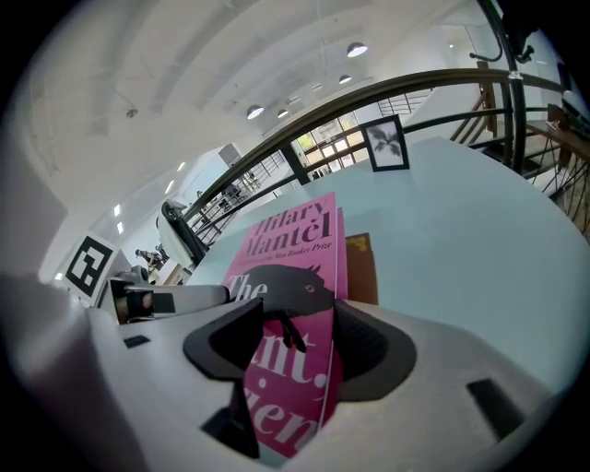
How far off is the spot at pixel (190, 130) from whoever took this picture?

Roughly 290.4 cm.

Can you tell if the spot at pixel (401, 163) is closer to the camera than the spot at pixel (283, 353)?

No.

Taking 30 cm as the threshold, is the spot at pixel (238, 223) beyond it from the camera?

Yes.

distance camera the spot at pixel (296, 213)

Roughly 17.7 cm.

Depth reading at the spot at pixel (208, 150)?

Roughly 357.1 cm.

how far away is the spot at pixel (374, 135) from the camera in this shot

Roughly 30.7 cm.

